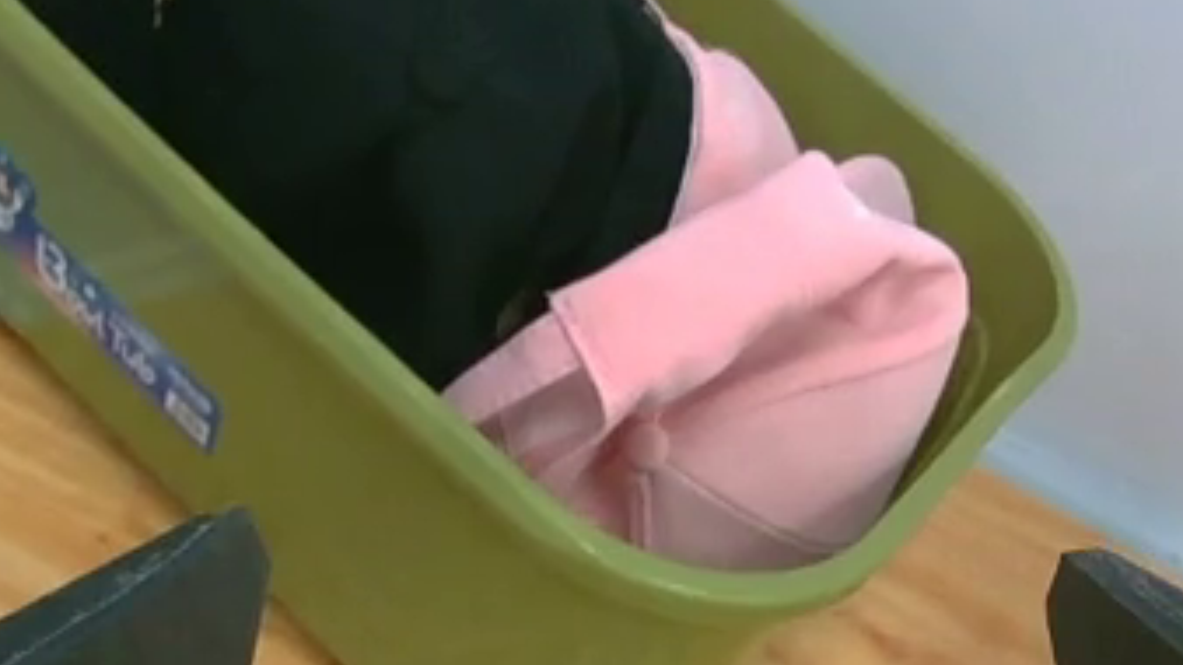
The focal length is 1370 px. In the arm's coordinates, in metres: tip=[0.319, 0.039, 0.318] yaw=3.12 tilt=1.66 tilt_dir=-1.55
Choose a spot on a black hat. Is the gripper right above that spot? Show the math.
Black hat: pixel (362, 36)
Where the gripper would land: below the picture
Gap right in the picture ≈ -0.051 m
Gap up in the picture ≈ 0.220 m
Picture right, in the arm's axes = (cos(yaw), sin(yaw)) = (cos(3.12), sin(3.12)) = (-1.000, 0.022)
Picture up, in the arm's axes = (-sin(yaw), cos(yaw)) = (-0.022, -1.000)
Move = gap right × picture right + gap up × picture up = -0.051 × (-1.000, 0.022) + 0.220 × (-0.022, -1.000) = (0.046, -0.221) m
Goal = tip + move = (0.319, 0.039) + (0.046, -0.221) = (0.365, -0.182) m
Distance to move = √(0.046² + (-0.221)²) = 0.226 m
Lined up (within 0.02 m)? 0.226 ≥ 0.02, so no
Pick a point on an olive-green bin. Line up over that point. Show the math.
Olive-green bin: pixel (397, 561)
Where the gripper would land: below the picture
Gap right in the picture ≈ 0.001 m
Gap up in the picture ≈ 0.148 m
Picture right, in the arm's axes = (cos(yaw), sin(yaw)) = (cos(3.12), sin(3.12)) = (-1.000, 0.022)
Picture up, in the arm's axes = (-sin(yaw), cos(yaw)) = (-0.022, -1.000)
Move = gap right × picture right + gap up × picture up = 0.001 × (-1.000, 0.022) + 0.148 × (-0.022, -1.000) = (-0.004, -0.148) m
Goal = tip + move = (0.319, 0.039) + (-0.004, -0.148) = (0.315, -0.109) m
Distance to move = √((-0.004)² + (-0.148)²) = 0.148 m
Lined up to begin with (within 0.02 m)? 0.148 ≥ 0.02, so no
